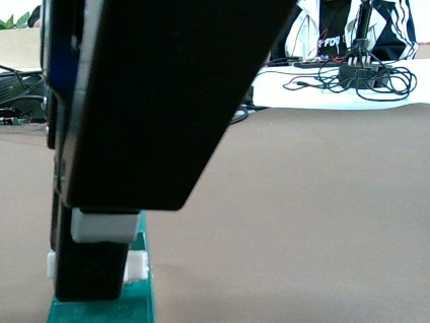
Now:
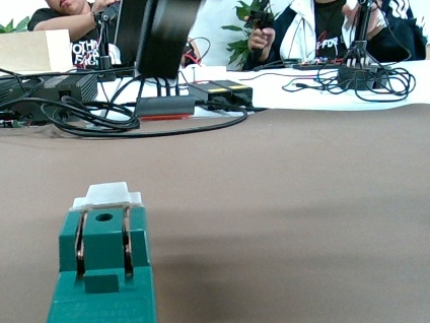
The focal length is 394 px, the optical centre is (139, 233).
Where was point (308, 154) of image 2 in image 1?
[309, 154]
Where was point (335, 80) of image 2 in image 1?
[336, 79]
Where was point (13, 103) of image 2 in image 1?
[13, 100]
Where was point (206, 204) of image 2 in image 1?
[206, 204]
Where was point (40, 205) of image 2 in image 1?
[40, 204]
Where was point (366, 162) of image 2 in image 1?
[367, 162]
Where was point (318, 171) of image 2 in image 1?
[319, 171]
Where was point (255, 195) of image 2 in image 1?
[255, 195]
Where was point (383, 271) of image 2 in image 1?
[383, 273]
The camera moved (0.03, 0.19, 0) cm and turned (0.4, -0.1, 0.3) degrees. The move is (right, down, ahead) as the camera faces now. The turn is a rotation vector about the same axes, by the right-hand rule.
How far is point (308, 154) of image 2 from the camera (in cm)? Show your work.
In image 1: (309, 154)
Lens distortion: small
Without the rotation = (309, 154) rotated by (-0.4, 0.1, -0.3) degrees = (309, 156)
Disparity in y = 156 − 154 = 2 px, too small to triangulate
Depth ≈ 41.3 cm
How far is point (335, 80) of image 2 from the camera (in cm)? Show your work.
In image 1: (336, 79)
Lens distortion: small
Without the rotation = (336, 79) rotated by (-0.4, 0.1, -0.3) degrees = (336, 81)
Disparity in x = 336 − 335 = 1 px, too small to triangulate
Depth ≈ 83.5 cm
